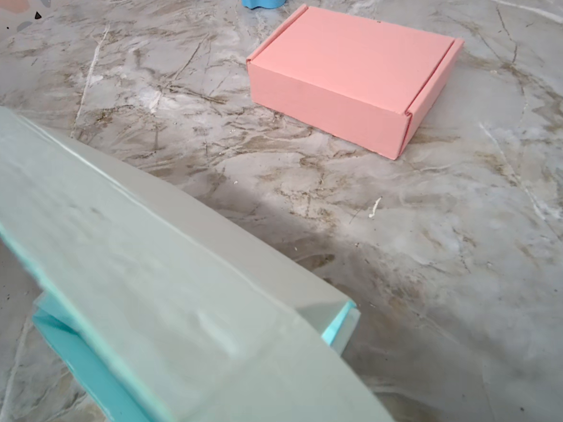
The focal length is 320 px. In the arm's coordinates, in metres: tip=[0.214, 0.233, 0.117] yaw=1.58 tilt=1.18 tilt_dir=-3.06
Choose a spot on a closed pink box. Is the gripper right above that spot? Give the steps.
Closed pink box: pixel (343, 75)
Going straight down, the gripper lands at: (284, 416)
Gap right in the picture ≈ 0.069 m
Gap up in the picture ≈ 0.208 m
Picture right, in the arm's axes = (cos(yaw), sin(yaw)) = (cos(1.58), sin(1.58)) = (-0.009, 1.000)
Picture up, in the arm's axes = (-sin(yaw), cos(yaw)) = (-1.000, -0.009)
Move = gap right × picture right + gap up × picture up = 0.069 × (-0.009, 1.000) + 0.208 × (-1.000, -0.009) = (-0.209, 0.067) m
Goal = tip + move = (0.214, 0.233) + (-0.209, 0.067) = (0.005, 0.300) m
Distance to move = √((-0.209)² + 0.067²) = 0.219 m
Lined up (within 0.02 m)? 0.219 ≥ 0.02, so no
